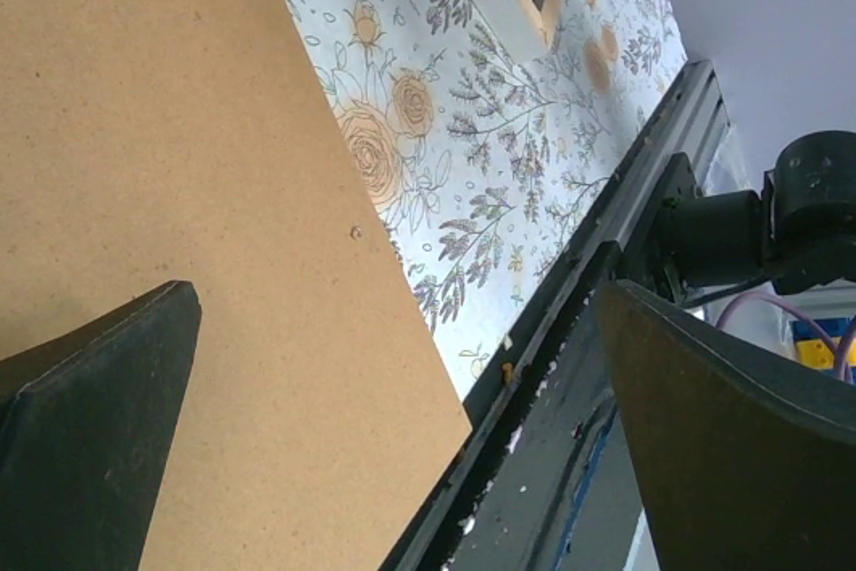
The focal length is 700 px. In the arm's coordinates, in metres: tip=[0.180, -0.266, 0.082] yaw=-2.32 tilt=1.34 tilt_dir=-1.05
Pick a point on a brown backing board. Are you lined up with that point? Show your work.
Brown backing board: pixel (29, 125)
Going straight down, the gripper lands at: (199, 320)
Gap right in the picture ≈ -0.054 m
Gap up in the picture ≈ 0.040 m
Picture right, in the arm's axes = (cos(yaw), sin(yaw)) = (cos(-2.32), sin(-2.32)) = (-0.681, -0.732)
Picture up, in the arm's axes = (-sin(yaw), cos(yaw)) = (0.732, -0.681)
Move = gap right * picture right + gap up * picture up = -0.054 * (-0.681, -0.732) + 0.040 * (0.732, -0.681) = (0.066, 0.012) m
Goal = tip + move = (0.180, -0.266) + (0.066, 0.012) = (0.246, -0.254) m
Distance to move = sqrt(0.066^2 + 0.012^2) = 0.067 m
Lined up (within 0.02 m)? 0.067 >= 0.02, so no
